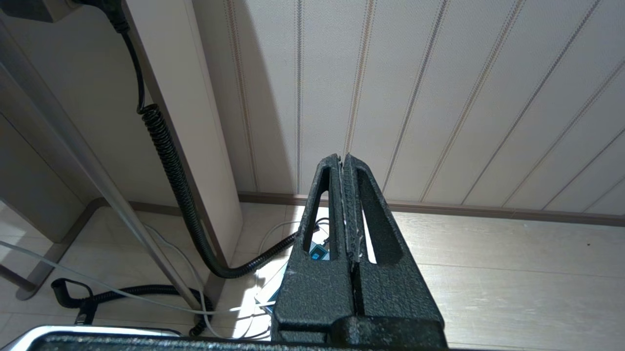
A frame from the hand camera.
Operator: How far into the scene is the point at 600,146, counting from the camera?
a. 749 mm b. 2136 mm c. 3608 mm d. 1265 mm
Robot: a
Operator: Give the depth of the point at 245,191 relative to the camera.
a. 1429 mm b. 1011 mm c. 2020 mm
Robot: b
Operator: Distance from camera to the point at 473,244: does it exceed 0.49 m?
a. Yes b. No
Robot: a
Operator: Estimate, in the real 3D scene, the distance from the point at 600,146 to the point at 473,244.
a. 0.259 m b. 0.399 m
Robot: b
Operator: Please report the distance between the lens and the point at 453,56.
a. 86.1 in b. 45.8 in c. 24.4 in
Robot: c
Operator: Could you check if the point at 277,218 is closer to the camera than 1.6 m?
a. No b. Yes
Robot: b
